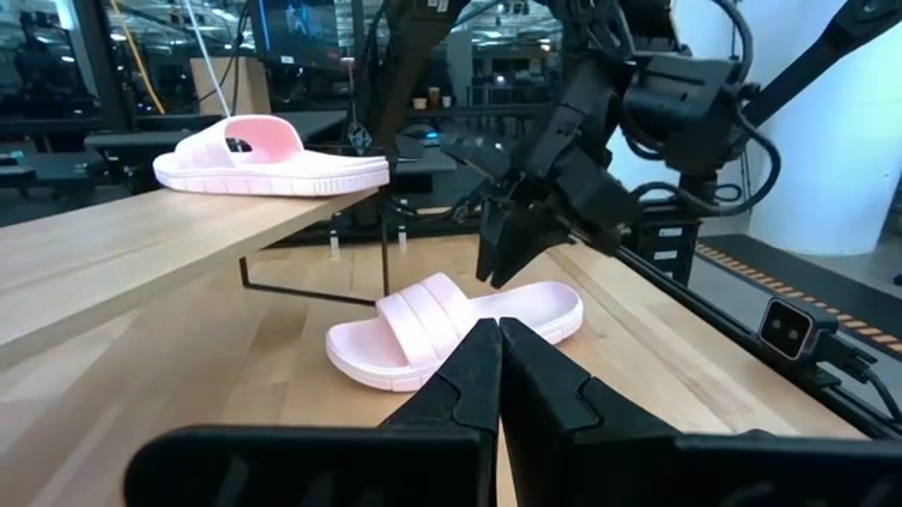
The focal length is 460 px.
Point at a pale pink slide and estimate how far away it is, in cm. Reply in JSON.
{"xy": [386, 351], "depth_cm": 40.1}
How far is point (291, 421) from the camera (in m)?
0.352
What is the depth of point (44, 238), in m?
0.308
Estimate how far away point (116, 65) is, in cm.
96.9
